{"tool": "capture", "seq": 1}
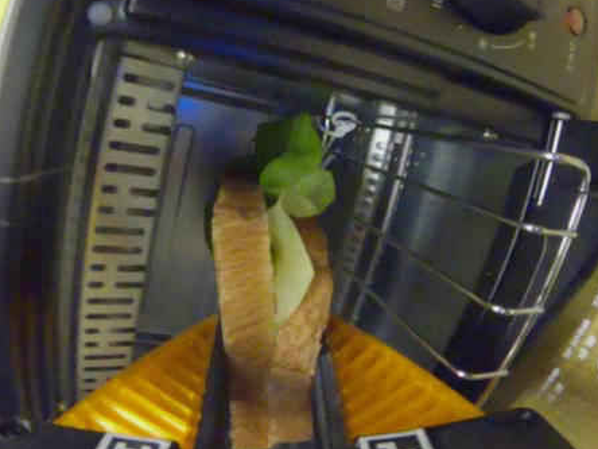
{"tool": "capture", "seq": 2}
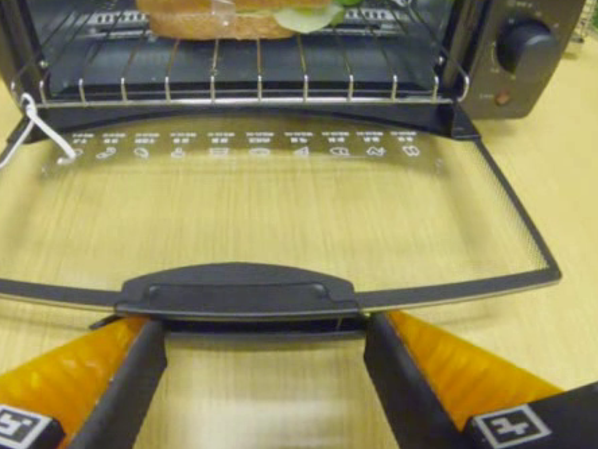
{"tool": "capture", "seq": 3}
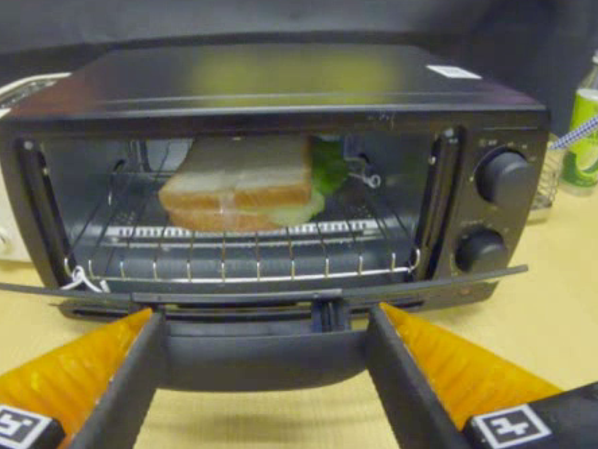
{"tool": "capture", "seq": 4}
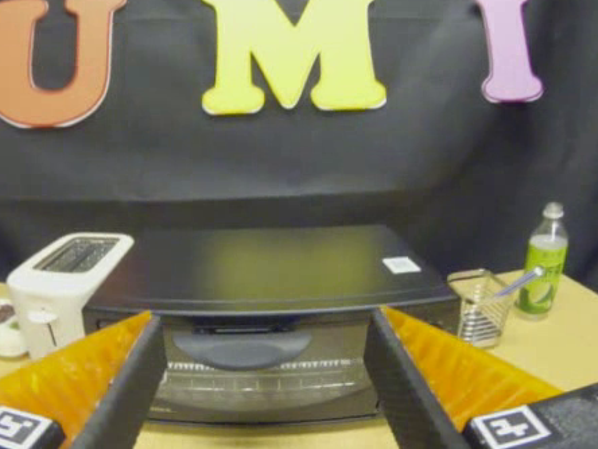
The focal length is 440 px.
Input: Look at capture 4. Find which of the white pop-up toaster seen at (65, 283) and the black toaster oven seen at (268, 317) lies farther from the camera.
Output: white pop-up toaster
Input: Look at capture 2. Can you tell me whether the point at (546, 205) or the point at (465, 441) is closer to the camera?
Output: point at (465, 441)
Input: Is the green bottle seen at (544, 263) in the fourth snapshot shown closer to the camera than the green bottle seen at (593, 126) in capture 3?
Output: No
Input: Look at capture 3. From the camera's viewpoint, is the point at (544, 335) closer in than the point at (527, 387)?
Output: No
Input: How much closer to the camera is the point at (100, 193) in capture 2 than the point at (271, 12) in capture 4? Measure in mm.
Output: 601
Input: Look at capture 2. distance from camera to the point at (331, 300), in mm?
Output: 153
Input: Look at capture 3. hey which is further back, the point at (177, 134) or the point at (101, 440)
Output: point at (177, 134)
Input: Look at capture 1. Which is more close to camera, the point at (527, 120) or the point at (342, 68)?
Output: point at (342, 68)
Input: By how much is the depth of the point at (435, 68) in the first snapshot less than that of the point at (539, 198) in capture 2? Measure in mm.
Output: 137
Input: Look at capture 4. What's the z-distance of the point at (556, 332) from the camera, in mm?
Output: 528
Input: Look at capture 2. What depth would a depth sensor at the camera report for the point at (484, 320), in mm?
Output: 186
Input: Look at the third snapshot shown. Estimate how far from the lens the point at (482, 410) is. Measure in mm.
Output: 90
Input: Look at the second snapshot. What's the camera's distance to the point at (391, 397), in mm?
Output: 121
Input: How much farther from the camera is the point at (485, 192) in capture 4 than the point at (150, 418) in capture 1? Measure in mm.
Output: 837
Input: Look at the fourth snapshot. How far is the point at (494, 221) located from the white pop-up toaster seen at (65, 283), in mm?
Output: 866
